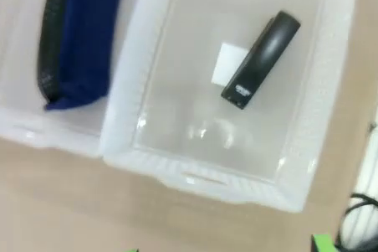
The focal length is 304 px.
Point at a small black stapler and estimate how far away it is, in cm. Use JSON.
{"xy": [260, 60], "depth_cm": 30.2}
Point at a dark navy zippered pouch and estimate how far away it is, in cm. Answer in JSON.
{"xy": [86, 27], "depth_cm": 29.8}
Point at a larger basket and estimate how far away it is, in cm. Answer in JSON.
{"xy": [320, 85], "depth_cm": 31.1}
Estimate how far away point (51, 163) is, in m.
0.373
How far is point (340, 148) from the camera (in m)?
0.367
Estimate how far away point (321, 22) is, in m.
0.331
